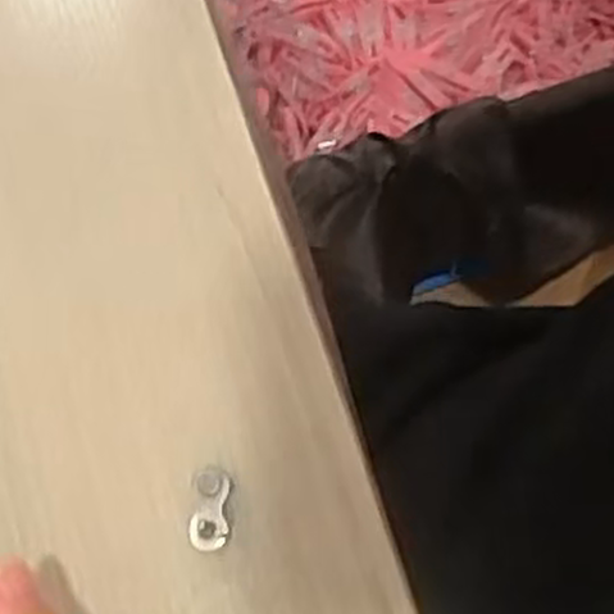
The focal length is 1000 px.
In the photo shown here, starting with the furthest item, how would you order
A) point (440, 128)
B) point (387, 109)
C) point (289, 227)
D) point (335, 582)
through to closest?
point (387, 109) > point (440, 128) > point (289, 227) > point (335, 582)

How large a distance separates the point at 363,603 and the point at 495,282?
780 mm

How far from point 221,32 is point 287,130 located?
583 mm

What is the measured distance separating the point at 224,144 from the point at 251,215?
0.095ft

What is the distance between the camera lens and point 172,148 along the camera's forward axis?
1.140 ft

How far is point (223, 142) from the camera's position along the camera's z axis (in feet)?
1.137

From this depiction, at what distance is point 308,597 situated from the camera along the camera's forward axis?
30.1cm

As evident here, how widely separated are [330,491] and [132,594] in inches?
2.54

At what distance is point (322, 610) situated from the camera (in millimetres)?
300

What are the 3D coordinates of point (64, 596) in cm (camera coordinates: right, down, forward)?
(-7.1, 8.5, 30.8)

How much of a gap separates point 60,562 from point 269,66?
2.276 ft

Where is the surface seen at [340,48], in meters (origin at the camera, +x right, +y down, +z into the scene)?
(0.031, -0.241, 0.912)

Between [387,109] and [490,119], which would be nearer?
[490,119]

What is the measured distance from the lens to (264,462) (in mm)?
314

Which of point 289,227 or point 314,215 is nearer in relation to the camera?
point 289,227

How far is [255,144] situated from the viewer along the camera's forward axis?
1.137 feet

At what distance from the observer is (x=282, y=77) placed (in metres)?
0.926

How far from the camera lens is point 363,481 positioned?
0.312 meters

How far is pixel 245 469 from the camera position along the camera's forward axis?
1.027 ft

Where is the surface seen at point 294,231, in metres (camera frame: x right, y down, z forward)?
(-0.004, -0.026, 0.337)

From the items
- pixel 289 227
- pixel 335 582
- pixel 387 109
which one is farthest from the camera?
pixel 387 109

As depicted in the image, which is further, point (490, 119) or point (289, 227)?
point (490, 119)

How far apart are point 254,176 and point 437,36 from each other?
24.34 inches
